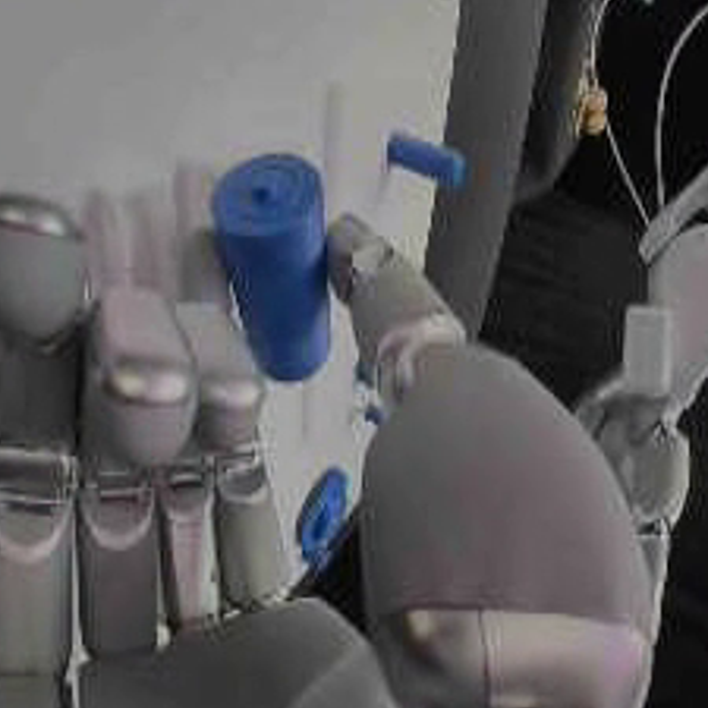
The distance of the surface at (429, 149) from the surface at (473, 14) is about 0.17 m.
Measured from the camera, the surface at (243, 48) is 0.14 m away.
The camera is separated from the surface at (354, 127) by 0.21 m.
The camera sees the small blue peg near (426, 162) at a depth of 0.23 m.
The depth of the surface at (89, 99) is 0.10 m.
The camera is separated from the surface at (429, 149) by 0.23 m.
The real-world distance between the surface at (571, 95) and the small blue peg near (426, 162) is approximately 1.28 m.
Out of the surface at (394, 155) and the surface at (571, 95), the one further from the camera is the surface at (571, 95).
